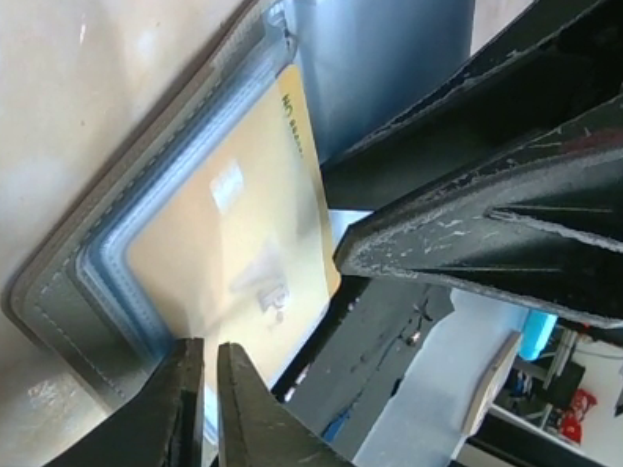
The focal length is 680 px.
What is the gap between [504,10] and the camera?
31.3cm

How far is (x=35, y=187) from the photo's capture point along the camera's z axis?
0.103 metres

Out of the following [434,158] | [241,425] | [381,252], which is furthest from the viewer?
[434,158]

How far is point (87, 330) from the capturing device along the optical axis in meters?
0.119

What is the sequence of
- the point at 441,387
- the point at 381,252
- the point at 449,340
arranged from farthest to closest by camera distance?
the point at 441,387
the point at 449,340
the point at 381,252

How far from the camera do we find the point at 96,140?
11.2cm

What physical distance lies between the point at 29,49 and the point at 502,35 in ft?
0.404

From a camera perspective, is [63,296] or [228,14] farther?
[228,14]

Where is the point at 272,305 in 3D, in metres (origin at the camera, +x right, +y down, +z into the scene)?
(-0.010, 0.018, 0.171)

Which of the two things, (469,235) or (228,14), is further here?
(469,235)

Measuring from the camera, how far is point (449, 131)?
0.181 meters

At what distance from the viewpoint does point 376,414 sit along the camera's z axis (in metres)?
0.355

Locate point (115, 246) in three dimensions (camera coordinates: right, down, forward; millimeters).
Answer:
(-34, 2, 113)

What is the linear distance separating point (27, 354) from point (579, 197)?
12.7cm

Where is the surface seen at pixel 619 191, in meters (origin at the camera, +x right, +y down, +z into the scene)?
(0.070, -0.009, 0.169)

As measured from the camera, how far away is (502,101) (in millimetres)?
180

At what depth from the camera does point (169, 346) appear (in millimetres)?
138

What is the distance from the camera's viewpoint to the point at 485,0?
0.284 meters

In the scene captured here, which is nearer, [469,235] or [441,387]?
[469,235]

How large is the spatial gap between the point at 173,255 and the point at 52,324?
27mm

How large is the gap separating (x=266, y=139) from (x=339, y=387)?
6.78 inches

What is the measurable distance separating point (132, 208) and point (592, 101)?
13.3 cm

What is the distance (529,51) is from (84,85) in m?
0.111
